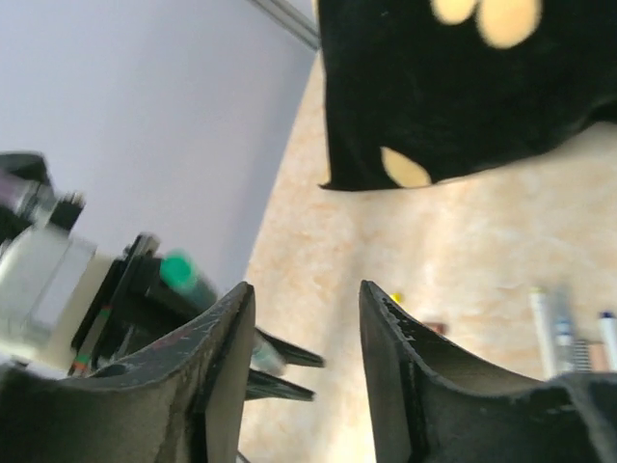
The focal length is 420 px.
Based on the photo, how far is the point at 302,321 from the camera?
0.579 meters

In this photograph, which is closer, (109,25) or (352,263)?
(352,263)

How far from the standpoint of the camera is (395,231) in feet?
1.650

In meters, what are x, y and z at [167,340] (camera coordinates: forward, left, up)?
(0.094, 0.032, -0.024)

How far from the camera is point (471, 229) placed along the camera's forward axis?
16.79 inches

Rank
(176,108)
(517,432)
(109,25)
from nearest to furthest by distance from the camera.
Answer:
(517,432) → (109,25) → (176,108)

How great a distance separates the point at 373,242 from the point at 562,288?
227 mm

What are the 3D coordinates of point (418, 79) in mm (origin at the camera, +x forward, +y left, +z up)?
(360, -96, 132)

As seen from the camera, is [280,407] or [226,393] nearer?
[226,393]

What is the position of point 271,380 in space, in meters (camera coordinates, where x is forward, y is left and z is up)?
(0.238, 0.021, -0.085)

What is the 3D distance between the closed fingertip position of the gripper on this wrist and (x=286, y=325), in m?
0.470

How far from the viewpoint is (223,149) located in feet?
2.434

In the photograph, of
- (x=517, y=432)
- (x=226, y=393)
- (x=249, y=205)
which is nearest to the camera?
(x=517, y=432)

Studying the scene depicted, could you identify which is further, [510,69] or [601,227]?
[601,227]

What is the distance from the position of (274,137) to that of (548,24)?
58.1 cm

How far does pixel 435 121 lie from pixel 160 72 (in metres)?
0.472

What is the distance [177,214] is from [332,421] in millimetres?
414

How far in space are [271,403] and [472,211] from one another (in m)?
0.370

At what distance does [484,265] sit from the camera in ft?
1.326

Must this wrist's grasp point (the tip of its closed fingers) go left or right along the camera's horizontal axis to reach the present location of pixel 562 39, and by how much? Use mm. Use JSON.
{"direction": "right", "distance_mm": 167}

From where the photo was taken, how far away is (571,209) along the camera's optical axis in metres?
0.359

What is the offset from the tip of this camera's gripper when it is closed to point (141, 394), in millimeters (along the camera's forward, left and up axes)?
(-94, 22, 0)

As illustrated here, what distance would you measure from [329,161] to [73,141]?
372 mm

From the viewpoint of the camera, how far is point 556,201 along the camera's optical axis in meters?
0.370

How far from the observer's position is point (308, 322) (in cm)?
57.0

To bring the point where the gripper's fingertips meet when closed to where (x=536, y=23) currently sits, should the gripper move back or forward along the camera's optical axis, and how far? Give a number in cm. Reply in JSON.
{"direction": "forward", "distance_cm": 12.2}

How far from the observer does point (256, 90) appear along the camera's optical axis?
30.34 inches
